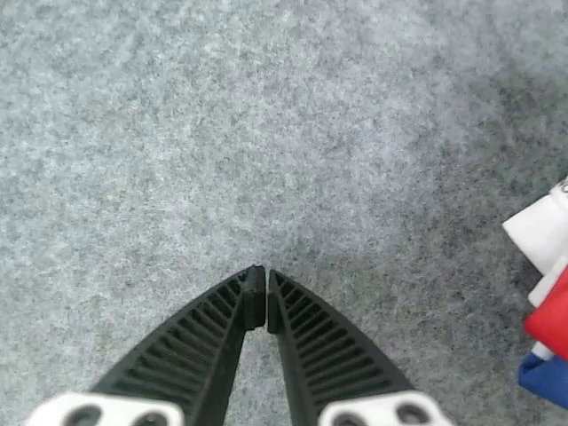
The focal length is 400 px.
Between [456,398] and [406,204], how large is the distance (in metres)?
0.067

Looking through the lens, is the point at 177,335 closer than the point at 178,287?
Yes

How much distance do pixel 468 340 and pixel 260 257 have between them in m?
0.076

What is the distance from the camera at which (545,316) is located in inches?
4.11

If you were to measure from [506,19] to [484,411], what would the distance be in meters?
0.138

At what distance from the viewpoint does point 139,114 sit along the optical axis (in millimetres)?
145

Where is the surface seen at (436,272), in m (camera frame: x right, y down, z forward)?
(0.049, 0.020, 0.138)

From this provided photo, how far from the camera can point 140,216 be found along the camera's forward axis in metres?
0.141

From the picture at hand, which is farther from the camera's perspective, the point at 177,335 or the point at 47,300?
the point at 47,300

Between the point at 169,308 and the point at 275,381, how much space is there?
0.044 metres

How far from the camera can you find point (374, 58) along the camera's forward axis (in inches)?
5.73

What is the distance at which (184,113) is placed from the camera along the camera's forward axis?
144 millimetres

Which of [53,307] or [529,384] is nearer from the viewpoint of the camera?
[529,384]

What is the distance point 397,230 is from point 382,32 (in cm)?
7.2

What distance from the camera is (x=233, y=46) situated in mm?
147

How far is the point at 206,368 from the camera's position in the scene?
0.291 feet

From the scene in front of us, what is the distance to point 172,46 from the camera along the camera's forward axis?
0.482 ft

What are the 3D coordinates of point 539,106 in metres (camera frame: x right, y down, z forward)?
(0.088, -0.038, 0.143)

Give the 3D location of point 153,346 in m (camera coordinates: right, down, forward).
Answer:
(-0.032, 0.030, 0.091)

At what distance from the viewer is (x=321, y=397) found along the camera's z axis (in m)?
0.080

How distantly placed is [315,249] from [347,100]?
55mm
